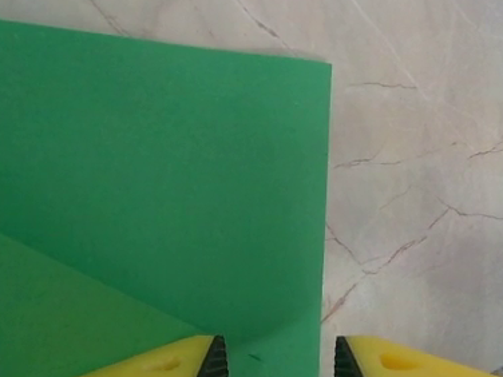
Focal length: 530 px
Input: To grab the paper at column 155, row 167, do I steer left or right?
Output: Left
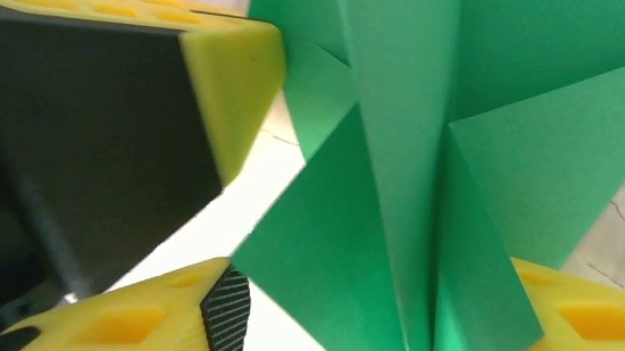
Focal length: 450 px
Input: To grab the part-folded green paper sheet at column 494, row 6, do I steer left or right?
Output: Right
